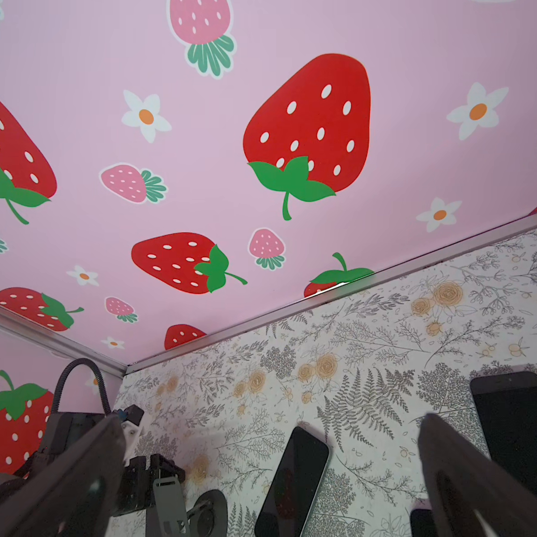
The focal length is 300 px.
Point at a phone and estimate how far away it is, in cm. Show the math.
Pixel: (290, 498)
Opposite edges: (272, 479), (314, 496)
Size in the image = sqrt((314 - 272)**2 + (496 - 479)**2) = 45 px
Real size ~ 6.8 cm
Depth = focal length * real size / size in the image = 300 * 6.8 / 45 = 45.3 cm
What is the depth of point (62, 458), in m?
0.07
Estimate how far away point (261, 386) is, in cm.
56.6
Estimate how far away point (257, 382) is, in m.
0.58
